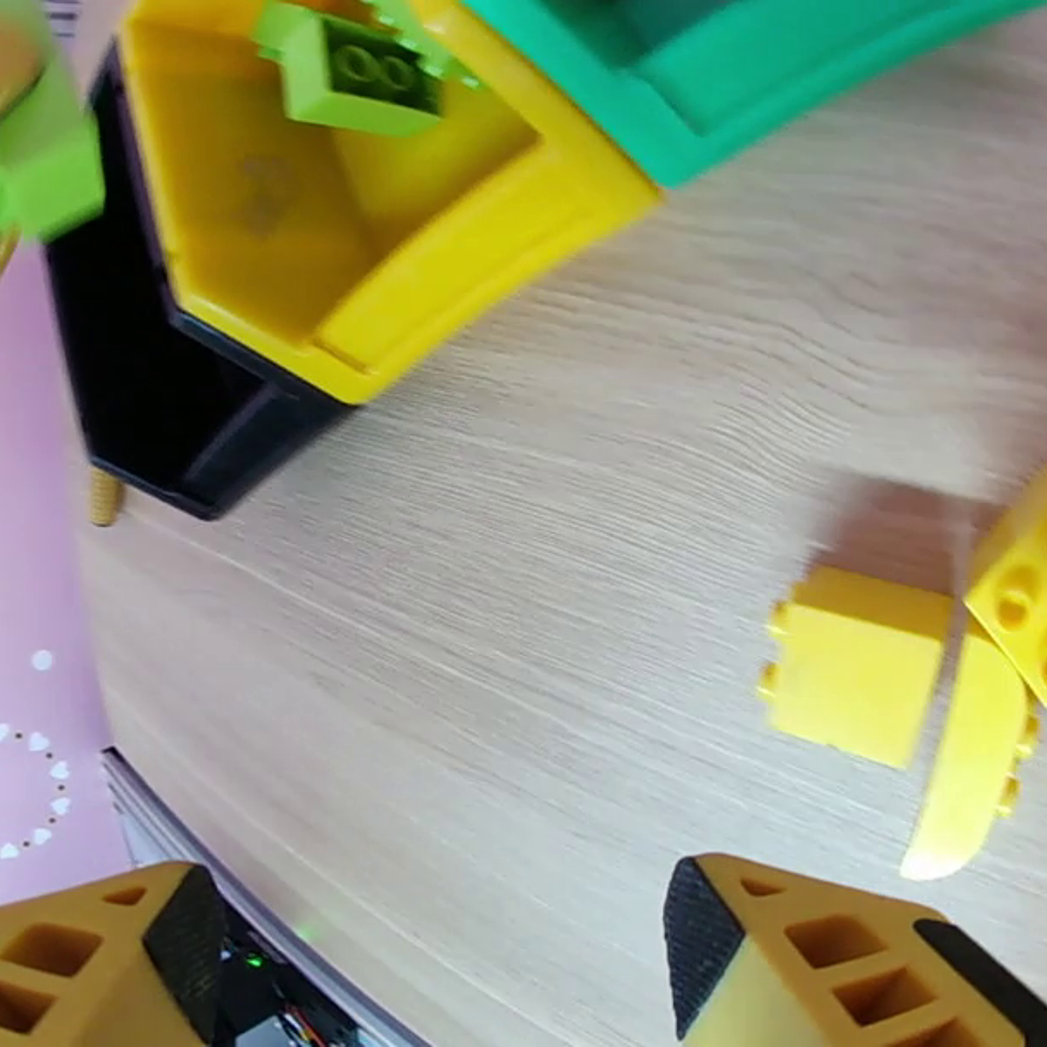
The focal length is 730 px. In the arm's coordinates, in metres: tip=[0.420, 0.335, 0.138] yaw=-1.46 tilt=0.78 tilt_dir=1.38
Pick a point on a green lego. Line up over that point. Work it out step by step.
Green lego: pixel (350, 78)
Where the gripper would land: (770, 634)
Error right in the picture ~ -0.119 m
Error up in the picture ~ 0.160 m
Picture right, in the arm's axes = (cos(yaw), sin(yaw)) = (cos(-1.46), sin(-1.46)) = (0.111, -0.994)
Picture up, in the arm's axes = (-sin(yaw), cos(yaw)) = (0.994, 0.111)
Move = error right * picture right + error up * picture up = -0.119 * (0.111, -0.994) + 0.160 * (0.994, 0.111) = (0.146, 0.136) m
New position = tip + move = (0.420, 0.335) + (0.146, 0.136) = (0.566, 0.471) m
Length of the move = sqrt(0.146**2 + 0.136**2) = 0.200 m
Lined up before the move (within 0.02 m)? 0.200 >= 0.02, so no
